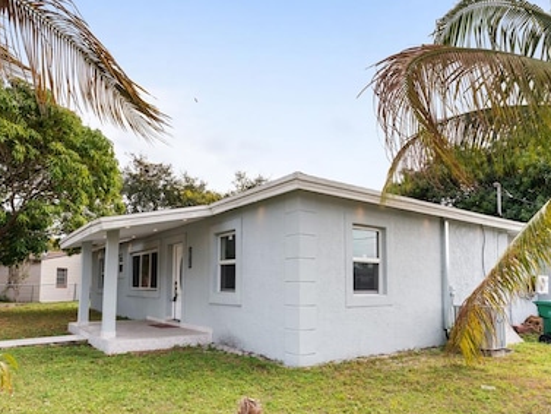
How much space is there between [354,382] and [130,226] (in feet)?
16.1

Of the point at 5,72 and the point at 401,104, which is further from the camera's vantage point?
the point at 401,104

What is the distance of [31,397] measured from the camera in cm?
518

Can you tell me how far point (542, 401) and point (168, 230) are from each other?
27.9ft

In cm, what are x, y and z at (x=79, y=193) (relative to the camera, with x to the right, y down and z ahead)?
(-593, -37, 1305)

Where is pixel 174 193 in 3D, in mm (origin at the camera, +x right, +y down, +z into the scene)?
(-6274, -755, 26966)

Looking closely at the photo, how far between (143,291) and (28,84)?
1099 centimetres

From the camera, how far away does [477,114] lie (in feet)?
15.7

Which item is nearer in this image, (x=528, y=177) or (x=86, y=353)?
(x=86, y=353)

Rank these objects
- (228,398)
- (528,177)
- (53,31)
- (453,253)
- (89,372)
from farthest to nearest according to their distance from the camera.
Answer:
(528,177) → (453,253) → (89,372) → (228,398) → (53,31)

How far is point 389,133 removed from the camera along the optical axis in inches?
173

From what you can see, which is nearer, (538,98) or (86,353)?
(538,98)

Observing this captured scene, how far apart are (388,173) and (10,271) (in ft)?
87.1

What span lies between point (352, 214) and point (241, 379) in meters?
3.45

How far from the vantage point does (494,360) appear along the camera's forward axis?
7.75m

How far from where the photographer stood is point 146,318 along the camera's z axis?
1250 centimetres

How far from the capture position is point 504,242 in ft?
36.9

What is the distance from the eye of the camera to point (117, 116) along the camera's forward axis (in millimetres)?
2621

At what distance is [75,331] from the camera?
10.3 metres

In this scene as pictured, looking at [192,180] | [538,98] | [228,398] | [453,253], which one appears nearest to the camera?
[538,98]

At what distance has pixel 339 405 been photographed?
498 cm

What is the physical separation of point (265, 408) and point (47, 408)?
2.45 meters

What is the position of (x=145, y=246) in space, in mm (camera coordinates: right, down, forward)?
(-3835, 1186, 12695)
